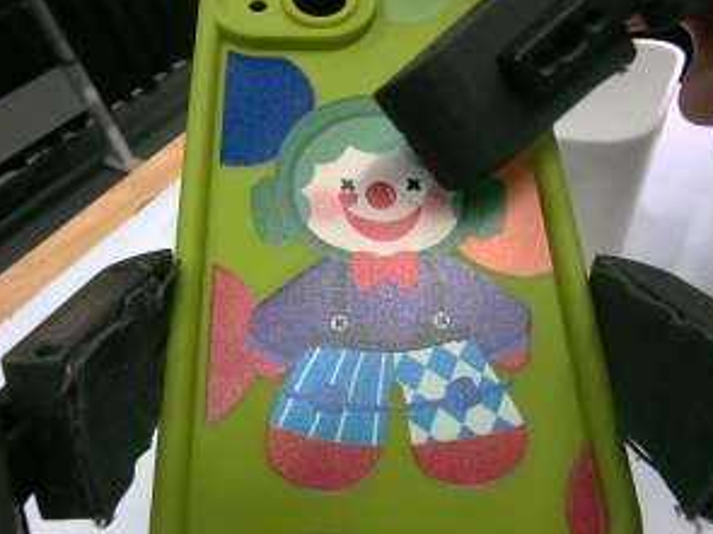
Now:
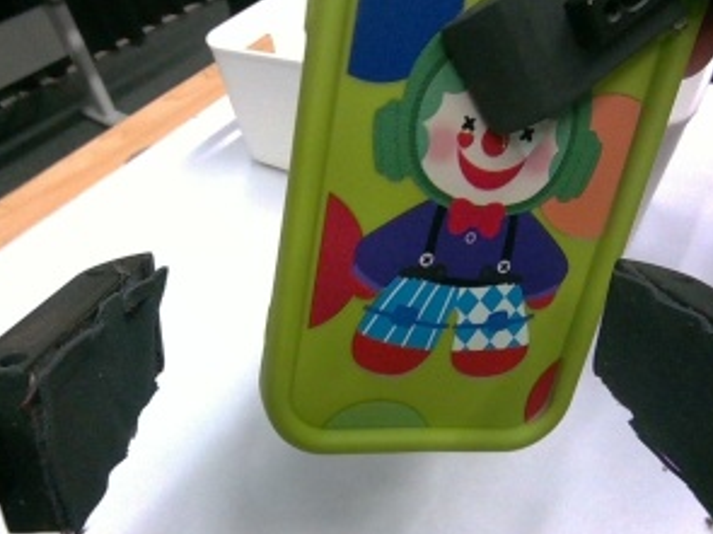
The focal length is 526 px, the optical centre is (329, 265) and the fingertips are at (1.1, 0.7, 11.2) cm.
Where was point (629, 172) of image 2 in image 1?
[548, 201]
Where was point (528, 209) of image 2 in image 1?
[444, 252]
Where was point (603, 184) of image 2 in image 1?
[524, 216]
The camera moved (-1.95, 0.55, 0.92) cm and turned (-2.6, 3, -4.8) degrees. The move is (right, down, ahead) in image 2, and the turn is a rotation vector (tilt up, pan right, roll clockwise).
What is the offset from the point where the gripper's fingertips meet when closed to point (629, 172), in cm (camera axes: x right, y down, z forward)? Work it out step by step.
Match in image 1: (548, 201)
Lens distortion: small
Without the rotation = (548, 201) rotated by (2.6, -3, 4.8) degrees = (523, 195)
Disparity in x = 523 - 629 = -106 px
Pixels from centre = 523 - 329 = 194 px
Depth = (focal length × move right - pixels from centre × move ahead) / disparity = (526 × (-1.95) - 194 × 0.92) / (-106) = (-1025.7 - 178.48) / (-106) = -1204.18 / (-106) = 11.4 cm
Right of the camera = (x - centre x) × depth / focal length = (629 - 329) × 11.4 / 526 = 6.5 cm
Down from the camera = (y - centre y) × depth / focal length = (172 - 265) × 11.4 / 526 = -2.0 cm
Offset = (right, down, depth) - fingertips = (6.5, -2.0, 11.4) - (1.1, 0.7, 11.2) = (5.4, -2.7, 0.2) cm
If I closed now, would that point be between the fingertips? no
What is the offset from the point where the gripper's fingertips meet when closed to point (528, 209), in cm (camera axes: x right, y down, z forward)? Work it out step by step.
Match in image 1: (444, 252)
Lens distortion: small
Without the rotation = (444, 252) rotated by (2.6, -3, 4.8) degrees = (417, 237)
Disparity in x = 417 - 528 = -111 px
Pixels from centre = 417 - 329 = 88 px
Depth = (focal length × move right - pixels from centre × move ahead) / disparity = (526 × (-1.95) - 88 × 0.92) / (-111) = (-1025.7 - 80.96) / (-111) = -1106.66 / (-111) = 10.0 cm
Right of the camera = (x - centre x) × depth / focal length = (528 - 329) × 10.0 / 526 = 3.8 cm
Down from the camera = (y - centre y) × depth / focal length = (209 - 265) × 10.0 / 526 = -1.1 cm
Offset = (right, down, depth) - fingertips = (3.8, -1.1, 10.0) - (1.1, 0.7, 11.2) = (2.7, -1.8, -1.2) cm
If I closed now, would that point be between the fingertips? no
